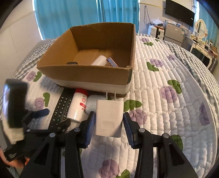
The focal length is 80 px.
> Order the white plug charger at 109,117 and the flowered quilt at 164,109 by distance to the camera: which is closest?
the white plug charger
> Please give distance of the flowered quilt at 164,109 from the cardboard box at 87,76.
16.4 centimeters
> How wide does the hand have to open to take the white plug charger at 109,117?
3.6 centimeters
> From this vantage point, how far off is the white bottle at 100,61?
21.9 centimeters
